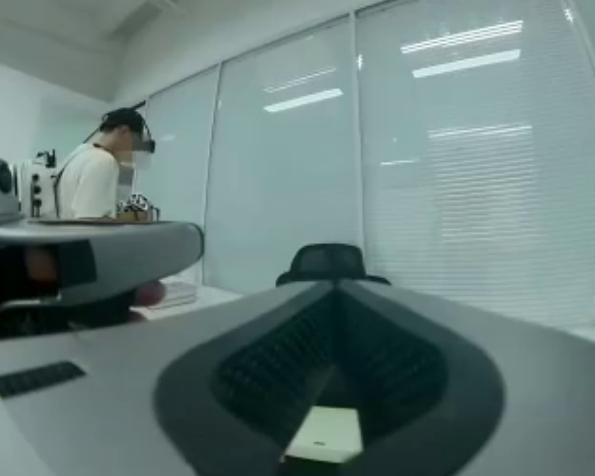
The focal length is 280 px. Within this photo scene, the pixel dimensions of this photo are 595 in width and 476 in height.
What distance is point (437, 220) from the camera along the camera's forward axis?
1079 millimetres

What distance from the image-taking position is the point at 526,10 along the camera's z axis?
720 mm

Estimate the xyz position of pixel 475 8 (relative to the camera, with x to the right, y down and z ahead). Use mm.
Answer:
(810, -993, 845)

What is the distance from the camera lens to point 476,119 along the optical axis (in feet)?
3.075

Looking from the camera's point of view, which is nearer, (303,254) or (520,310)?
(520,310)

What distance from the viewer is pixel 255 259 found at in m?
1.643

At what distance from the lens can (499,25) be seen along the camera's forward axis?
0.804 metres

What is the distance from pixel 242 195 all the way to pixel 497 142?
1359mm

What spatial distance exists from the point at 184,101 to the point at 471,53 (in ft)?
6.869

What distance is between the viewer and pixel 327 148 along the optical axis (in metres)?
1.344

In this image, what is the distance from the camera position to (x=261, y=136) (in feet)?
5.230

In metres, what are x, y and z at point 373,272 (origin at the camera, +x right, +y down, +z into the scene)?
(0.324, 0.161, 1.258)

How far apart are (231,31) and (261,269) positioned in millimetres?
1721

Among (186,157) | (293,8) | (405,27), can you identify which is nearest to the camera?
(405,27)

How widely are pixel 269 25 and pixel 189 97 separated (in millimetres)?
884

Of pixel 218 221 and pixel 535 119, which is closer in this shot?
pixel 535 119

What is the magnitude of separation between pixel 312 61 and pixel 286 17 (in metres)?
0.457

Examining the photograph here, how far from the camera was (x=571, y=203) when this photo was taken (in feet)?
2.546

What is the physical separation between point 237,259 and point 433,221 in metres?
1.113

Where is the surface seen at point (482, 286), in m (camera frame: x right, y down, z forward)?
(0.694, 0.224, 1.001)

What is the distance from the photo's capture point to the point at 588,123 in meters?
0.686

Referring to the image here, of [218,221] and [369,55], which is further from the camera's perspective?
[218,221]

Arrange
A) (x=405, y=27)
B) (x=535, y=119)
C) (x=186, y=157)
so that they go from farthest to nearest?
(x=186, y=157), (x=405, y=27), (x=535, y=119)
